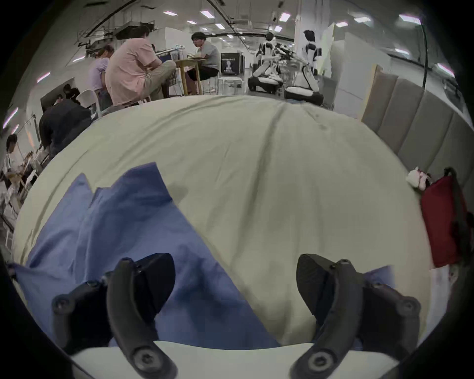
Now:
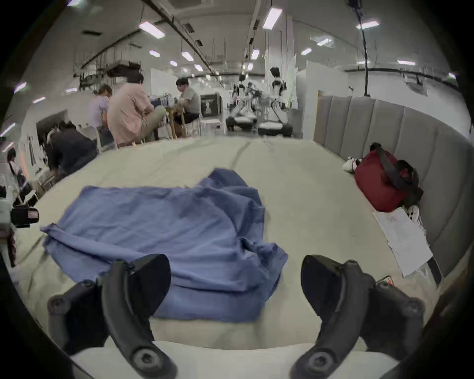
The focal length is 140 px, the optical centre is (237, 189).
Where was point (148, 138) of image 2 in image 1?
[154, 97]
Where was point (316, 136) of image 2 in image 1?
[367, 119]
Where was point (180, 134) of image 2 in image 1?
[193, 92]
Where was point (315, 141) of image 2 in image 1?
[365, 123]
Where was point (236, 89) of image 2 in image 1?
[262, 49]
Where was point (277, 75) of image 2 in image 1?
[311, 39]
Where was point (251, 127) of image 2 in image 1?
[276, 89]
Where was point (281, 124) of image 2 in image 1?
[311, 92]
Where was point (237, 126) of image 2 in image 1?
[260, 86]
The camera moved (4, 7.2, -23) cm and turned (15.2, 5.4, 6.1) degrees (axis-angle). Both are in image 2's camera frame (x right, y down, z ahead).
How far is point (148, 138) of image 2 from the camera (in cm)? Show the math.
Match in image 1: (154, 97)
Lens distortion: too large to triangulate
Depth by eye ≈ 135.5 cm
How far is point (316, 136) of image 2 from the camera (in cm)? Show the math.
Match in image 1: (367, 119)
Lens distortion: too large to triangulate
Depth by eye ≈ 80.6 cm
